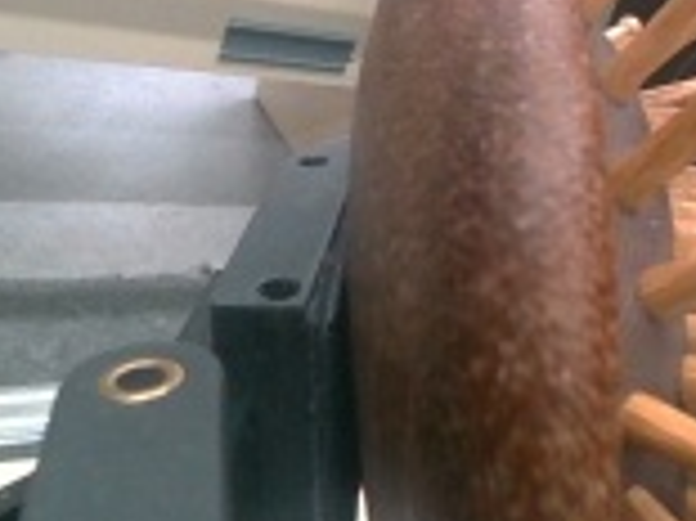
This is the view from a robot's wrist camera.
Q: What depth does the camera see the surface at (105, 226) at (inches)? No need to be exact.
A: 64 inches
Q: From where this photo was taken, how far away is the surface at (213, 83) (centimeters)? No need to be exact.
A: 213 centimeters
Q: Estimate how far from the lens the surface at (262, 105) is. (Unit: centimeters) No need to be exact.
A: 210 centimeters
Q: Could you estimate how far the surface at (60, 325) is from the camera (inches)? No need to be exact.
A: 56 inches
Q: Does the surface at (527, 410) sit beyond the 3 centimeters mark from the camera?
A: Yes
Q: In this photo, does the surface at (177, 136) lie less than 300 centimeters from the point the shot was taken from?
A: Yes
